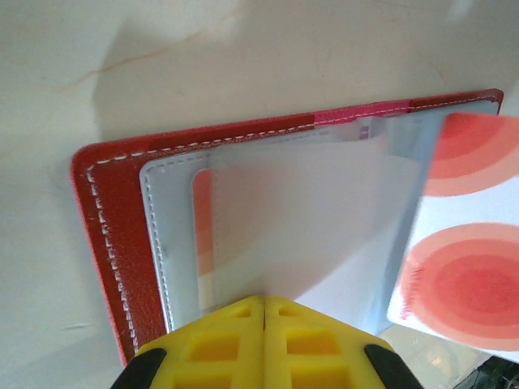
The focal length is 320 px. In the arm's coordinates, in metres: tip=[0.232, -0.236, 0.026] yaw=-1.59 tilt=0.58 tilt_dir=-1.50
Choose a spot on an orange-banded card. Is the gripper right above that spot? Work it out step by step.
Orange-banded card: pixel (203, 235)
Going straight down, the gripper lands at: (248, 294)
Offset right in the image ≈ -0.016 m
Offset up in the image ≈ 0.030 m
Image right, in the arm's axes = (cos(yaw), sin(yaw)) = (cos(-1.59), sin(-1.59)) = (-0.019, -1.000)
Image up, in the arm's axes = (-sin(yaw), cos(yaw)) = (1.000, -0.019)
Move = offset right × image right + offset up × image up = -0.016 × (-0.019, -1.000) + 0.030 × (1.000, -0.019) = (0.030, 0.015) m
New position = tip + move = (0.232, -0.236) + (0.030, 0.015) = (0.262, -0.221) m
Distance to move = √(0.030² + 0.015²) = 0.034 m
Lined up (within 0.02 m)? 0.034 ≥ 0.02, so no
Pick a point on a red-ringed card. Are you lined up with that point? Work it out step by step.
Red-ringed card: pixel (462, 275)
Going straight down, the gripper lands at: (248, 294)
Offset right in the image ≈ 0.070 m
Offset up in the image ≈ -0.004 m
Image right, in the arm's axes = (cos(yaw), sin(yaw)) = (cos(-1.59), sin(-1.59)) = (-0.019, -1.000)
Image up, in the arm's axes = (-sin(yaw), cos(yaw)) = (1.000, -0.019)
Move = offset right × image right + offset up × image up = 0.070 × (-0.019, -1.000) + (-0.004) × (1.000, -0.019) = (-0.005, -0.070) m
New position = tip + move = (0.232, -0.236) + (-0.005, -0.070) = (0.227, -0.306) m
Distance to move = √((-0.005)² + (-0.070)²) = 0.070 m
Lined up (within 0.02 m)? 0.070 ≥ 0.02, so no
